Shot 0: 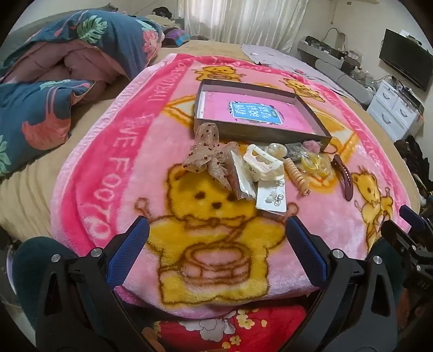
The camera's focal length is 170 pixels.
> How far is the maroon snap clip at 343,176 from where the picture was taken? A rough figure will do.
about 26 cm
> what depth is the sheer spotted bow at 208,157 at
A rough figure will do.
about 22 cm
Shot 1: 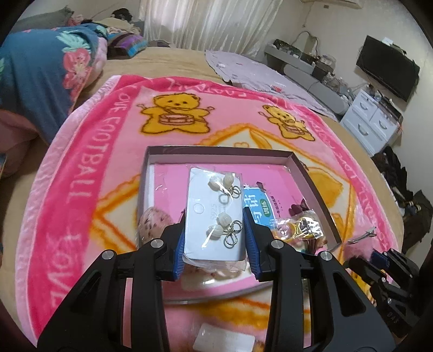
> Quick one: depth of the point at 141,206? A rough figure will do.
about 19 cm
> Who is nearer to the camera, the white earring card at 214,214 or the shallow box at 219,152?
the white earring card
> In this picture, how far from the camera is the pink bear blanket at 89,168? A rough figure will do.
about 24 cm
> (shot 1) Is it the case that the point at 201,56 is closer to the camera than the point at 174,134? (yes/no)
no
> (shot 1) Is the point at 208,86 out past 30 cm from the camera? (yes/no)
yes
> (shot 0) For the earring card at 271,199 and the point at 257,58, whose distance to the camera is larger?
the point at 257,58
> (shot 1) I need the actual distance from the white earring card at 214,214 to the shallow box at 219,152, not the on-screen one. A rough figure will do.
about 21 cm
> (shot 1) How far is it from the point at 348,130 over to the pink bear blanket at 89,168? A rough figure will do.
about 188 cm
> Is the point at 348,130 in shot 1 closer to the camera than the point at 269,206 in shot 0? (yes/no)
no
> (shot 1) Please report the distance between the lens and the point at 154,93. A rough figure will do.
about 45 cm
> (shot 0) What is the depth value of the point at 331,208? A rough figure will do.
about 23 cm
